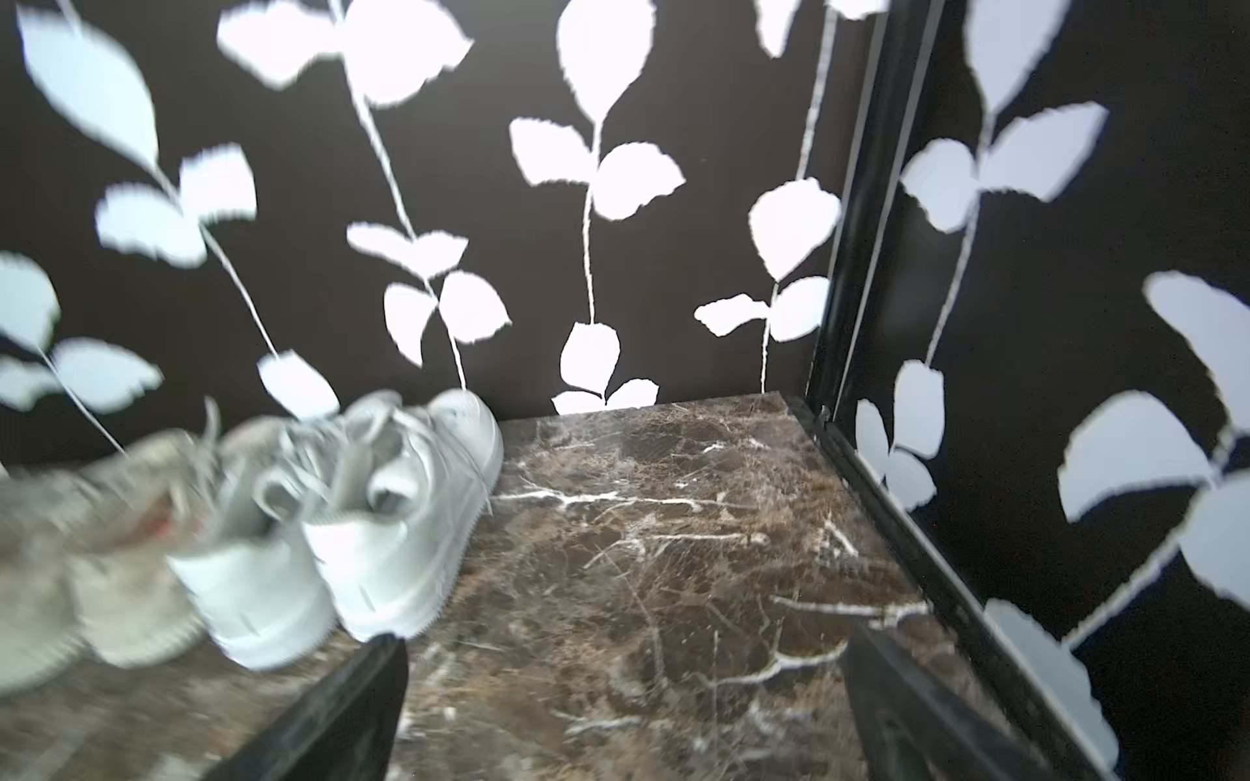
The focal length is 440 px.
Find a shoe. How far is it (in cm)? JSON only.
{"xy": [388, 535], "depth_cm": 30.8}
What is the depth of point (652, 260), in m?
0.497
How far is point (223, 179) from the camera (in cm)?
42.1
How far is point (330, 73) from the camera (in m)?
0.385
